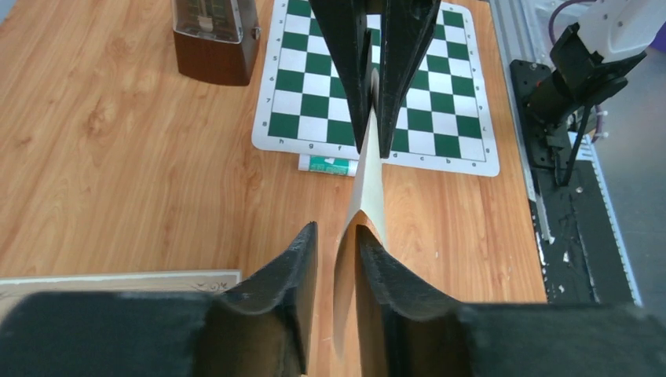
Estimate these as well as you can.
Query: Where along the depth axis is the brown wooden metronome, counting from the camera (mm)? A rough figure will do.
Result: The depth is 393 millimeters.
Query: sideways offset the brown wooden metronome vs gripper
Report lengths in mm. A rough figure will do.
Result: 146 millimeters to the left or so.
